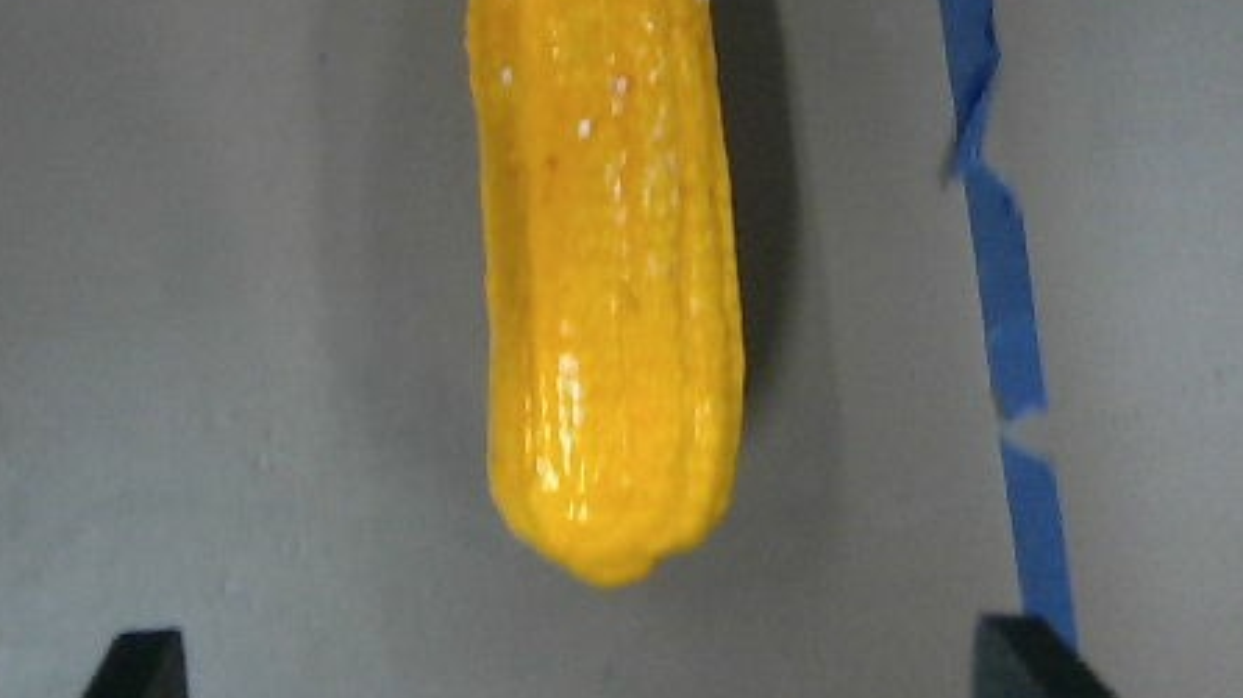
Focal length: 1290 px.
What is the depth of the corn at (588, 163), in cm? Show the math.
Actual span ≈ 3.8 cm
Opposite edges: (482, 169), (724, 157)
Span in pixels = sqrt((724 - 482)^2 + (169 - 157)^2) = 242 px
Distance = focal length * actual span / span in pixels = 1290 * 3.8 / 242 = 20.3 cm
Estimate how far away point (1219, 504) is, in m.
0.247
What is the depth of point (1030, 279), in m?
0.242
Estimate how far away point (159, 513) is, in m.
0.243
